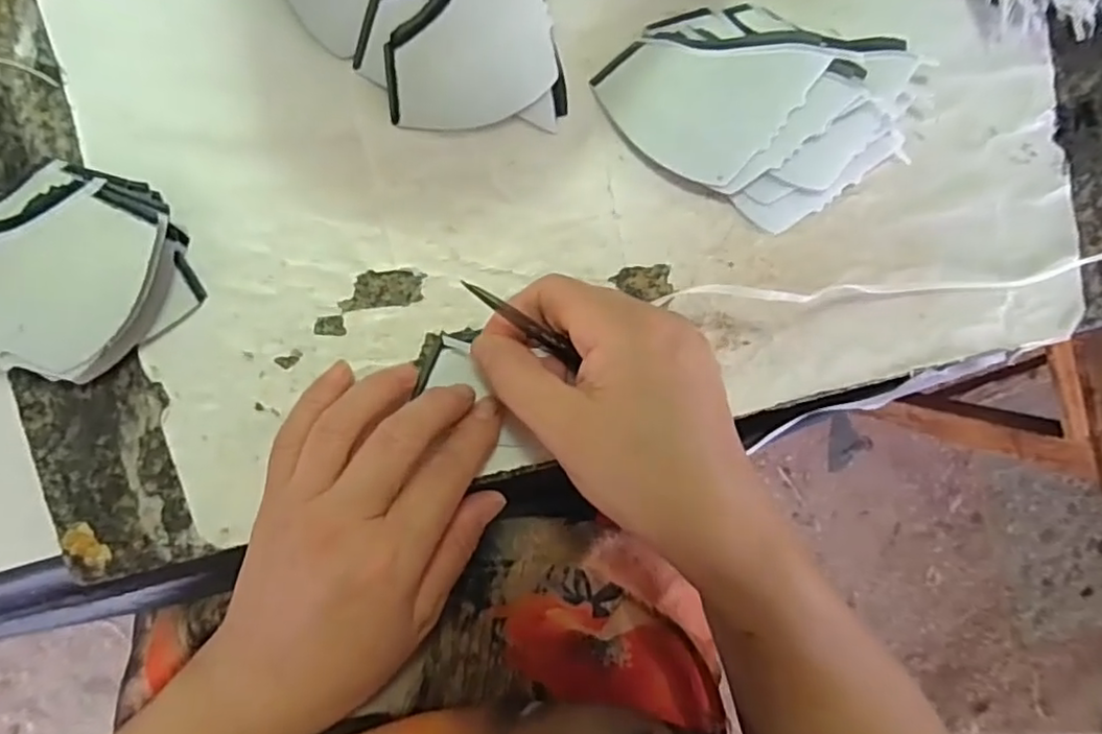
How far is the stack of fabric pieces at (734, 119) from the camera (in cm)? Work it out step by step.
Opposite edges: (592, 90), (910, 90)
Physical size ≈ 14.2 cm
Size in the image = 910 - 592 = 318 px
Focal length ≈ 670 px
Depth = focal length * physical size / size in the image = 670 * 14.2 / 318 = 29.9 cm
